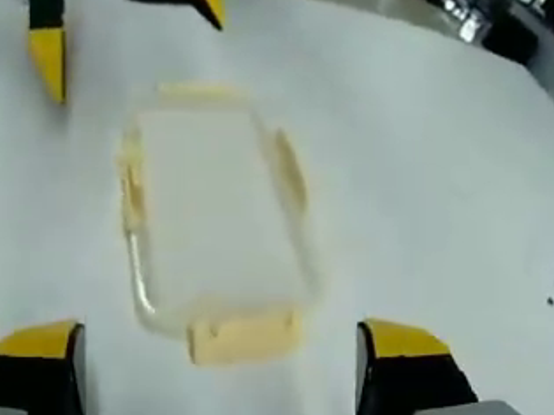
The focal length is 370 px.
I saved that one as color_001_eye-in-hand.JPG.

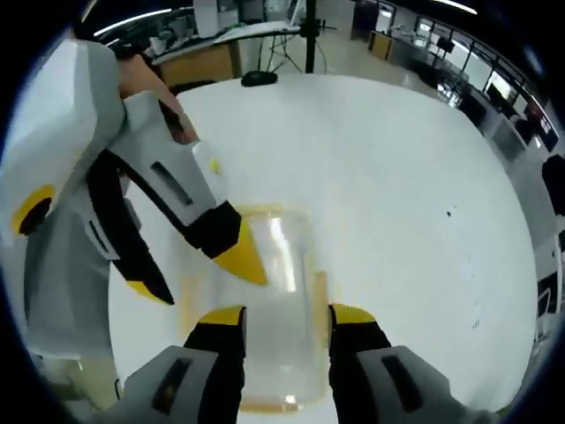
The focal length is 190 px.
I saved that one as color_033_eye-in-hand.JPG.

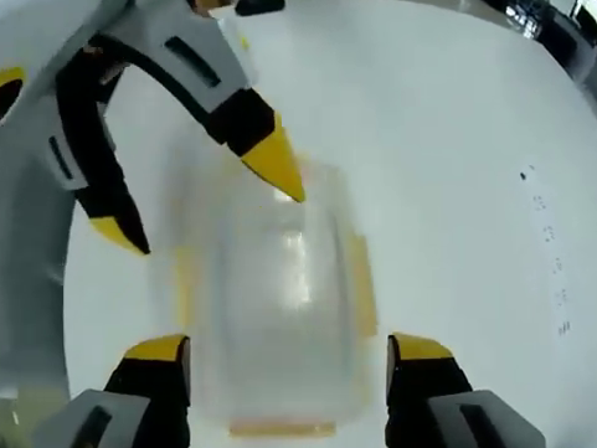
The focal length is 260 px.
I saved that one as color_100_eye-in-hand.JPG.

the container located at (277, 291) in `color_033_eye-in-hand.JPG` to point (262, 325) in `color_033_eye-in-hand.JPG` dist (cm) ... 4.3
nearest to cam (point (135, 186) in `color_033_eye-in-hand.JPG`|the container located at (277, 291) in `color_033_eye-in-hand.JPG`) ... container located at (277, 291) in `color_033_eye-in-hand.JPG`
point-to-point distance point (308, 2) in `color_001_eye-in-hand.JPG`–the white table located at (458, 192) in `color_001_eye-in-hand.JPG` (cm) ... 34.8
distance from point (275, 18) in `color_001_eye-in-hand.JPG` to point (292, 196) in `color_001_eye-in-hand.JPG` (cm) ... 27.3
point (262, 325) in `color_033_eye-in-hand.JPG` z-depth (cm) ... 18.2
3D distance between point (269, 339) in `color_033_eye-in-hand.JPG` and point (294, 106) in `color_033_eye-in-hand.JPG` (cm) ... 41.4
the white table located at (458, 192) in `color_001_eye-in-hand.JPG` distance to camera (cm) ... 33.6
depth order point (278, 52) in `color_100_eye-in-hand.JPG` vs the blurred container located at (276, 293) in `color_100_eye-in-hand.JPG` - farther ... point (278, 52) in `color_100_eye-in-hand.JPG`
